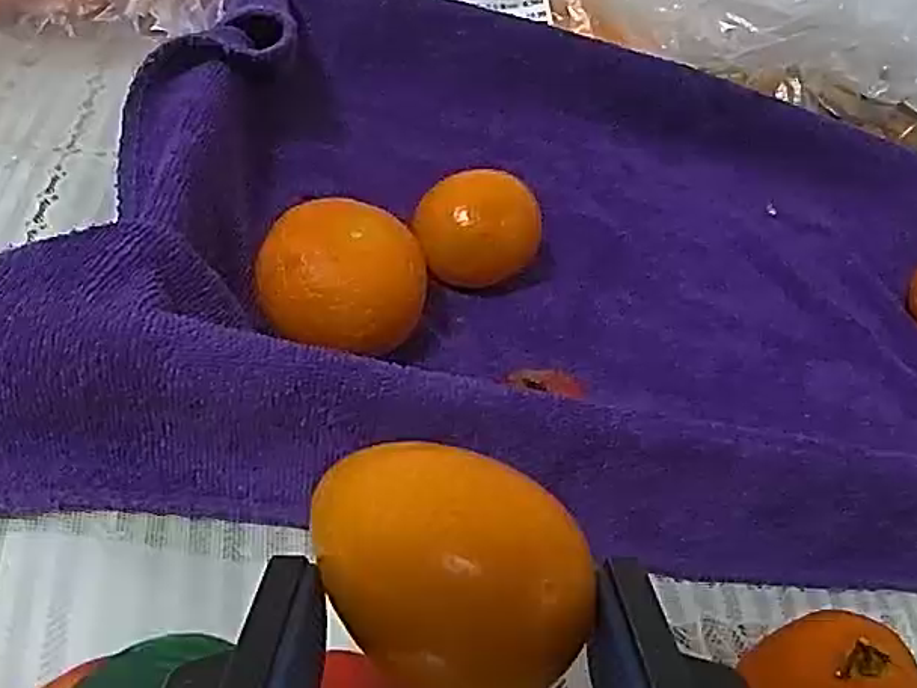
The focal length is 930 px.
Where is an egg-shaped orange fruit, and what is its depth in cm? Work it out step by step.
Location: (456, 569)
Opposite edges: (330, 467), (569, 666)
Size in pixels = √((569 - 330)² + (666 - 467)²) = 311 px
Real size ≈ 3.9 cm
Distance from the camera = focal length · real size / size in pixels = 930 · 3.9 / 311 = 11.7 cm
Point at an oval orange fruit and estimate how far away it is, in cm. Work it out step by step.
Location: (338, 276)
Opposite edges: (257, 257), (424, 289)
Size in pixels = √((424 - 257)² + (289 - 257)²) = 170 px
Real size ≈ 3.8 cm
Distance from the camera = focal length · real size / size in pixels = 930 · 3.8 / 170 = 20.8 cm
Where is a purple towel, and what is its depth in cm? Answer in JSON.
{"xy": [338, 65], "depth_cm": 31.6}
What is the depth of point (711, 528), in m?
0.193
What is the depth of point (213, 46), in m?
0.236
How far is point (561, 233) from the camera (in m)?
0.285
